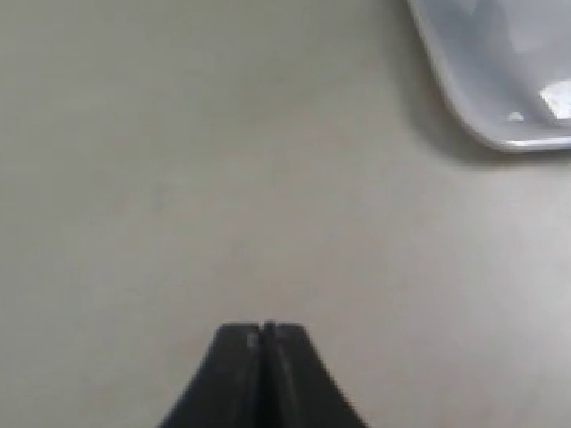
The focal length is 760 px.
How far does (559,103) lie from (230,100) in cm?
17.8

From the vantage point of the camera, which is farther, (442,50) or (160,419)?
(442,50)

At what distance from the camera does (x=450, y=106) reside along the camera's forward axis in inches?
14.44

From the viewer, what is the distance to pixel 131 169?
12.06 inches

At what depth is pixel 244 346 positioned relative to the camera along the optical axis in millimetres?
106

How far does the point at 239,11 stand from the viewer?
1.177 ft

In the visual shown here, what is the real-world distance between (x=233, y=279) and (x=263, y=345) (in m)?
0.20

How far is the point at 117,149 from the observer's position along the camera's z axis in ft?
1.01

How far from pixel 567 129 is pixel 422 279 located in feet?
0.41

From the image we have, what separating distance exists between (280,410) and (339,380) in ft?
0.70

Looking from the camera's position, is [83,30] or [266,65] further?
[266,65]

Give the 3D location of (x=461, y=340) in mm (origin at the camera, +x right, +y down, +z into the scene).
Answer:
(73, 52, 325)

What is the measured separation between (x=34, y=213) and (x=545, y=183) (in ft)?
0.78

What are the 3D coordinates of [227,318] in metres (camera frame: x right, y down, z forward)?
(-0.022, 0.040, 0.295)

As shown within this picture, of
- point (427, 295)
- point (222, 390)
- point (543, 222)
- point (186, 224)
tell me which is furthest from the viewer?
point (543, 222)

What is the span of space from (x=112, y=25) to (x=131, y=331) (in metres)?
0.14

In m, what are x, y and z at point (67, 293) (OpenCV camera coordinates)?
(-0.079, 0.029, 0.278)

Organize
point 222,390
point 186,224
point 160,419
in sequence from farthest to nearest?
point 186,224 > point 160,419 > point 222,390

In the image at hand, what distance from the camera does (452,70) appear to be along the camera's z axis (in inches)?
15.13

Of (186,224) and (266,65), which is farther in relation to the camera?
(266,65)

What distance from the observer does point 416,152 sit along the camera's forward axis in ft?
1.18

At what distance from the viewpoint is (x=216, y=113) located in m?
0.33

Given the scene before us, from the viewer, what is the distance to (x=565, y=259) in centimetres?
36.1
